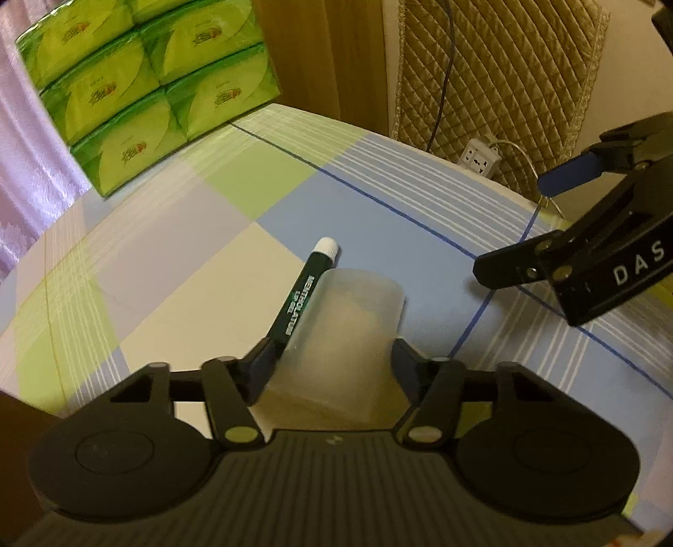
What is the distance between the camera and point [445, 405]? A rough figure will do. 7 cm
I'd like to know the distance between point [391, 220] and point [168, 118]. A rough figure will do. 29 cm
Which lies at a shorter distance from the camera: point [325, 235] or point [168, 118]? point [325, 235]
Point [344, 202] — depth? A rough figure will do. 24 cm
